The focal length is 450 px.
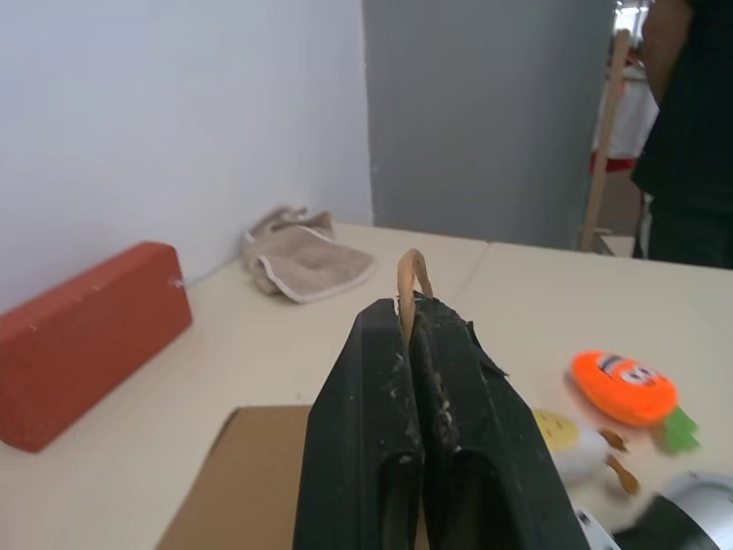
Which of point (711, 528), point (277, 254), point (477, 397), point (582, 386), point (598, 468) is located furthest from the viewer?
point (277, 254)

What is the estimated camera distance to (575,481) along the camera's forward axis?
14.24 inches

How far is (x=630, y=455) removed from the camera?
381 mm

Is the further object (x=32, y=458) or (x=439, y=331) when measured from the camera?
(x=32, y=458)

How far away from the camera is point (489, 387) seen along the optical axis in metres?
0.065

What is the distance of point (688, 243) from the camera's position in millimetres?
888

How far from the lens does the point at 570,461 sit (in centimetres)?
33.6

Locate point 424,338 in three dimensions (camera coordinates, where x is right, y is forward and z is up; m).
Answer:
(0.009, 0.073, -0.010)

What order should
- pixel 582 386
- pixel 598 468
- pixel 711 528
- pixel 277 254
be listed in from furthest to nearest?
pixel 277 254 → pixel 582 386 → pixel 598 468 → pixel 711 528

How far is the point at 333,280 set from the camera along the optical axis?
2.261 ft

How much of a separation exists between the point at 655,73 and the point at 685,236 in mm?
323

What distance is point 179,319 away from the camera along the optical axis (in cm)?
59.5

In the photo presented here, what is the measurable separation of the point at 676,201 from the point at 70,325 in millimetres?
1018

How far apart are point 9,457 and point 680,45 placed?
117.5 centimetres

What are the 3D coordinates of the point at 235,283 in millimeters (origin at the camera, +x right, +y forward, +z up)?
(-212, 725, -12)

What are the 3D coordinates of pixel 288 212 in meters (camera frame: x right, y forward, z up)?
(-0.152, 0.863, 0.120)

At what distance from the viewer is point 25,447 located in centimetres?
42.8

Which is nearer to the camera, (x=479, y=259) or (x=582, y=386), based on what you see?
(x=582, y=386)

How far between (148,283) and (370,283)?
1.012 feet

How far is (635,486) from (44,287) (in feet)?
2.068

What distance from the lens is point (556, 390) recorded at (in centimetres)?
45.7

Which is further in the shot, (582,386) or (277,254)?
(277,254)
